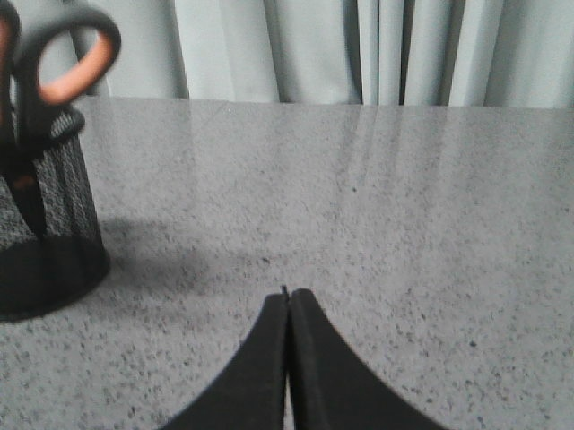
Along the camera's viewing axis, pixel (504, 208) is 338 mm out.
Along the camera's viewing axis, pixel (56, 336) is 227 mm out.
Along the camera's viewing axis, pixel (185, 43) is 599 mm out.
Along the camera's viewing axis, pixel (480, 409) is 187 mm out.
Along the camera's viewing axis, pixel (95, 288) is 261 mm out.
